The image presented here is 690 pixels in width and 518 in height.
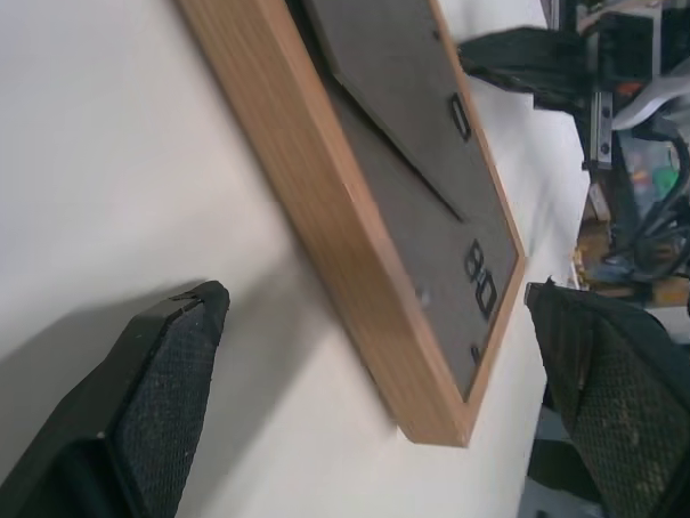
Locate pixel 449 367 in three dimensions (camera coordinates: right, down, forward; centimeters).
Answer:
(3.3, 3.4, 14.2)

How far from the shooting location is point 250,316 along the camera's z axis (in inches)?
4.33

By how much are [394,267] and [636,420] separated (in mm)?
65

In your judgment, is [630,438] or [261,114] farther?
[261,114]

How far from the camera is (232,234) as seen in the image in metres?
0.109

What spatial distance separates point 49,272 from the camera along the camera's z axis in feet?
0.258

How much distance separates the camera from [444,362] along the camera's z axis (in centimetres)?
13.3

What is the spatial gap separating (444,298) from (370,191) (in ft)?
0.158

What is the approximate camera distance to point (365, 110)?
120 millimetres

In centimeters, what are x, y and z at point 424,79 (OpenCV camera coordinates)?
(3.0, -6.8, 17.0)

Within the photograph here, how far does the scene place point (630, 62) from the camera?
0.722 feet

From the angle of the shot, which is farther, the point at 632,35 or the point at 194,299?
the point at 632,35

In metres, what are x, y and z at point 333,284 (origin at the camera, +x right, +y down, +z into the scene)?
(-0.003, 0.007, 0.124)

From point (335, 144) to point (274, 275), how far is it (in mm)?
37

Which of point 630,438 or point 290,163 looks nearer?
point 630,438

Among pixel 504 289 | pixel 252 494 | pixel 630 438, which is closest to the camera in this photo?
pixel 630 438

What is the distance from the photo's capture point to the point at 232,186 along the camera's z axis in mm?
111

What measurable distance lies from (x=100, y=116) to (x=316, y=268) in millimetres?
66

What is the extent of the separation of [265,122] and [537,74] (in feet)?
0.614

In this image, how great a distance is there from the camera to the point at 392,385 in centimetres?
13.6

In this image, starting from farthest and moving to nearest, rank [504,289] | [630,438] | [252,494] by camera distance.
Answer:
1. [504,289]
2. [252,494]
3. [630,438]

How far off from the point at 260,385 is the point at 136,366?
0.048 metres

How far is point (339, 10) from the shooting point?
0.376 feet
